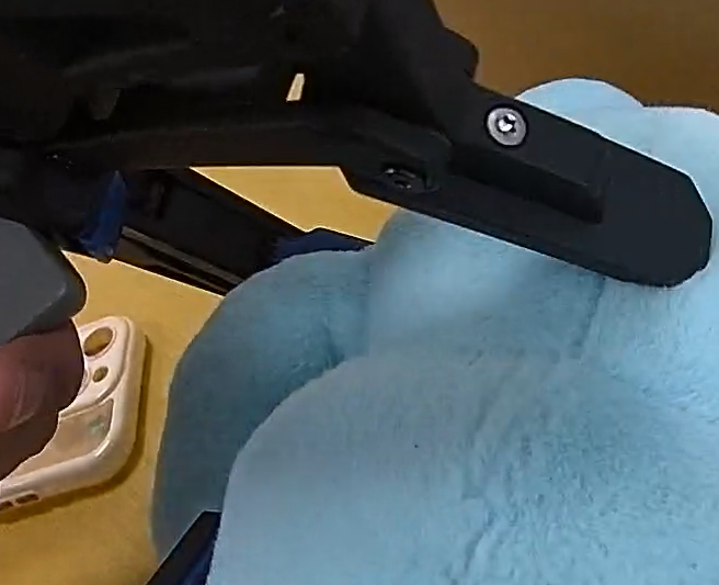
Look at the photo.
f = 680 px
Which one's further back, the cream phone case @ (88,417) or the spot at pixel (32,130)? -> The cream phone case @ (88,417).
